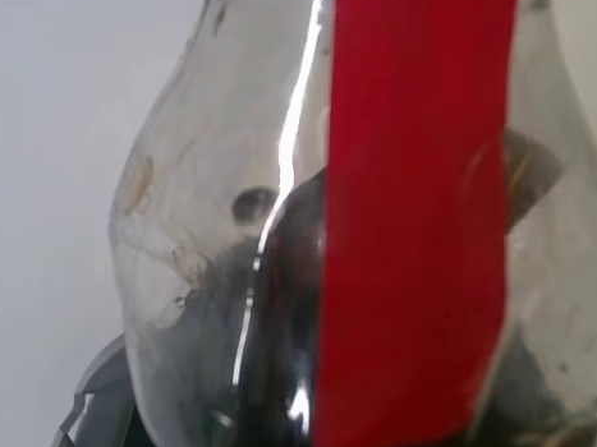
pixel (45, 139) or pixel (425, 438) in front: pixel (425, 438)
pixel (7, 118) or pixel (412, 427) in front: pixel (412, 427)
pixel (76, 192) depth from viewpoint: 0.54 meters
pixel (46, 368) depth value: 0.54 meters
